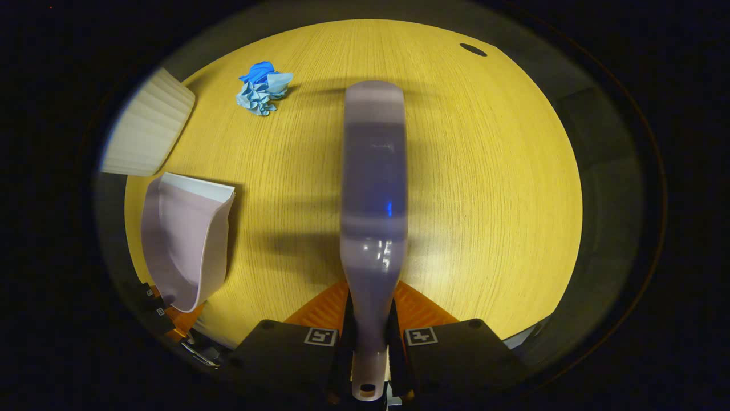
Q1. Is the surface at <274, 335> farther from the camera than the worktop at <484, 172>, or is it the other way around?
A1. the worktop at <484, 172>

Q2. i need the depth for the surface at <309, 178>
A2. 144 mm

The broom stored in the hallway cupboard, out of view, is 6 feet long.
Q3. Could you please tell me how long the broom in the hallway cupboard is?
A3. 6 feet

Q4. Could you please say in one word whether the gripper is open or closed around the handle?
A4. Closed

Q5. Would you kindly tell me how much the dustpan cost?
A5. I can't tell from the photo

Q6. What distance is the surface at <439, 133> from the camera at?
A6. 141 mm

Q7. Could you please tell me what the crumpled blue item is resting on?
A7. The wooden table

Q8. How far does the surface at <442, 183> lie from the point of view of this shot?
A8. 141 mm

